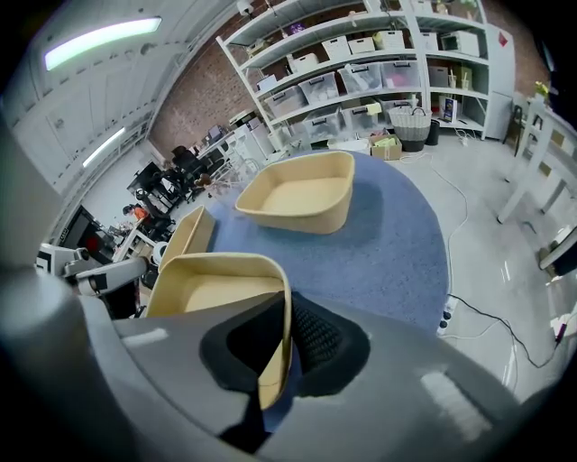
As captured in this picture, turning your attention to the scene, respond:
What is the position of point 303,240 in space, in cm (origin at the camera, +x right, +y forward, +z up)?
(1.9, 17.0, -1.8)

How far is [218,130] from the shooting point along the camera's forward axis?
7.089ft

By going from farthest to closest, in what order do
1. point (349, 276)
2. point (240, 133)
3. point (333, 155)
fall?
point (240, 133) > point (333, 155) > point (349, 276)

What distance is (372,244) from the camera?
0.128 metres

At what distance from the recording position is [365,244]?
131mm

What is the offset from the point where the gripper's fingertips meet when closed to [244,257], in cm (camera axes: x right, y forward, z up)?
(-3.4, 1.8, 2.3)

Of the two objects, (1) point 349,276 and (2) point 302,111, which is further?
(2) point 302,111

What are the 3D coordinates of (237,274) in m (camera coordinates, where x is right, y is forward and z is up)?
(-0.057, 0.143, -0.055)

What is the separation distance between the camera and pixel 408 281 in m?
0.092

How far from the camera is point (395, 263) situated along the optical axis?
0.107 metres

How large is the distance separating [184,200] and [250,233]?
466.5cm

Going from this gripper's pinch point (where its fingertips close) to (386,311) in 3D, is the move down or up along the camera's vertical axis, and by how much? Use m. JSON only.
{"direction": "down", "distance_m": 0.018}

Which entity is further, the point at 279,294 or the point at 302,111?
the point at 302,111

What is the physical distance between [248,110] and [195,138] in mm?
1973

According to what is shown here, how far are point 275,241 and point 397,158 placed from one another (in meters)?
1.495

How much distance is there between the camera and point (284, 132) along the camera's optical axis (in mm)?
2065

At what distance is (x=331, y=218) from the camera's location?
0.452 feet

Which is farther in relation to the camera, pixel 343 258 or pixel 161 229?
pixel 161 229

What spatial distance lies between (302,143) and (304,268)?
66.58 inches

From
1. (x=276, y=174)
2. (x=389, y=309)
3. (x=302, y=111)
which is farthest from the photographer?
(x=302, y=111)

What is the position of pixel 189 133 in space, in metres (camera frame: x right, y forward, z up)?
(-2.468, 2.594, 2.317)

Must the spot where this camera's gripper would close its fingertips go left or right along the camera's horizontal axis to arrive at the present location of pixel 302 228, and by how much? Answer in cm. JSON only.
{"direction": "right", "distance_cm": 2.5}

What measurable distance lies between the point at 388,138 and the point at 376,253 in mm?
1614

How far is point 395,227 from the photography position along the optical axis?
12.5 cm

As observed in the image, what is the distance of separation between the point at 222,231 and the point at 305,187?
0.190 metres

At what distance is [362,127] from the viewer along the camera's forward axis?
1264 millimetres

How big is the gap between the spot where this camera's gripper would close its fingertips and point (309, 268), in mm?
49
